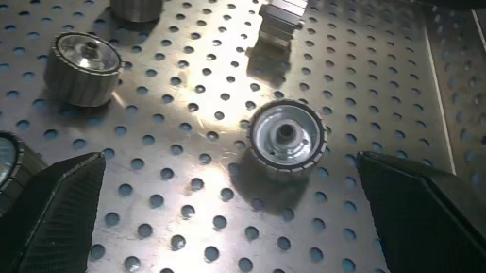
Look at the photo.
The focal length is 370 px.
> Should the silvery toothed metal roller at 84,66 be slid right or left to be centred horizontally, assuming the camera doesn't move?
right
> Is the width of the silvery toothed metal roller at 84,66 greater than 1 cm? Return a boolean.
true
